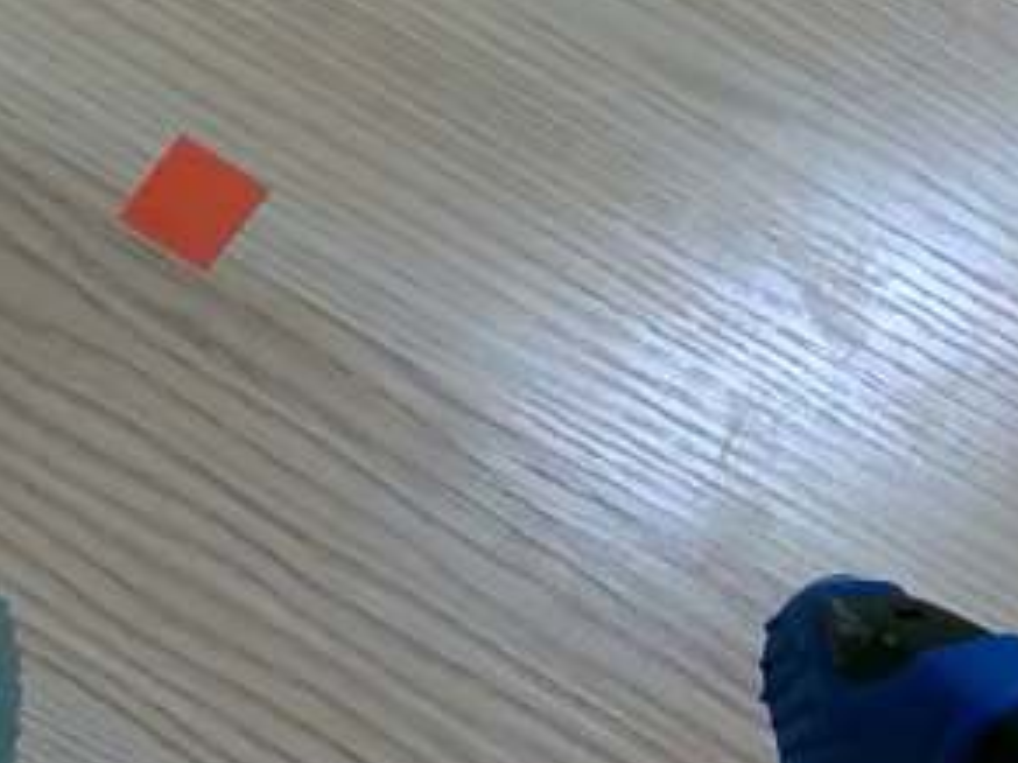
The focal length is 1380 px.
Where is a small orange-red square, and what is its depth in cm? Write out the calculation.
Location: (197, 201)
Opposite edges: (150, 175), (237, 233)
Span in pixels = √((237 - 150)² + (233 - 175)²) = 105 px
Real span ≈ 1.9 cm
Distance from the camera = focal length · real span / span in pixels = 1380 · 1.9 / 105 = 25.0 cm
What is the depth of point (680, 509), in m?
0.258
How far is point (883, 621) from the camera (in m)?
0.113
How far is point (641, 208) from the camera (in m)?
0.268
